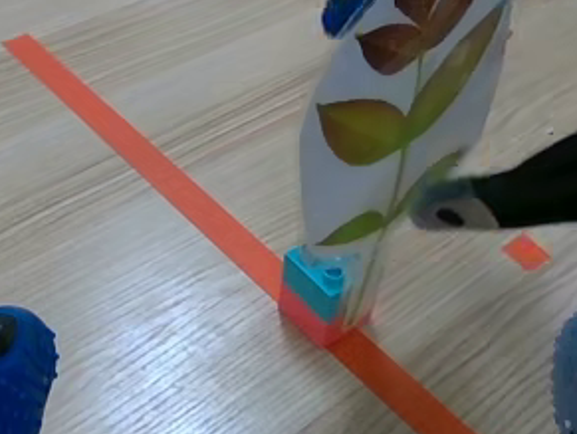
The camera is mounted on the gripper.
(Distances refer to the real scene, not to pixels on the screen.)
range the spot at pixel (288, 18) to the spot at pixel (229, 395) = 31 centimetres
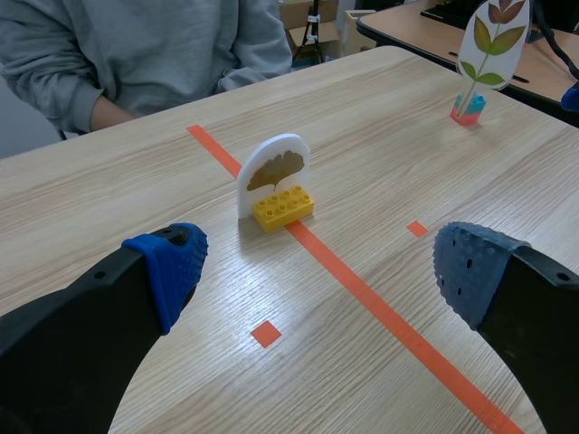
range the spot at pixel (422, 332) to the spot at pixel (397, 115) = 39 centimetres
